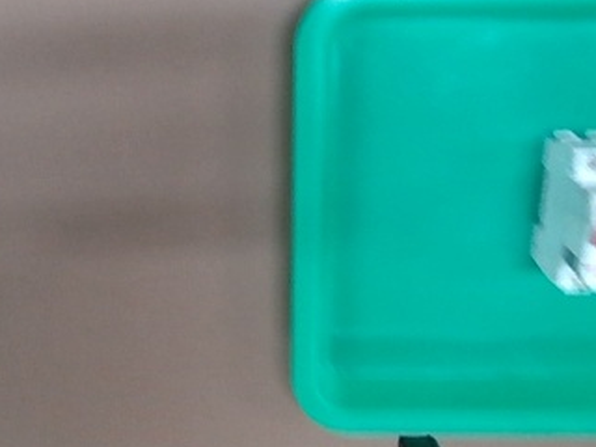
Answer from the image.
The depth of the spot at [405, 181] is 41.9 cm.
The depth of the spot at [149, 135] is 40.3 cm.
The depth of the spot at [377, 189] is 42.0 cm.
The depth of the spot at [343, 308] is 44.4 cm.
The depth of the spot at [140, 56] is 38.7 cm.
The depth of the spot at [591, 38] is 39.7 cm.
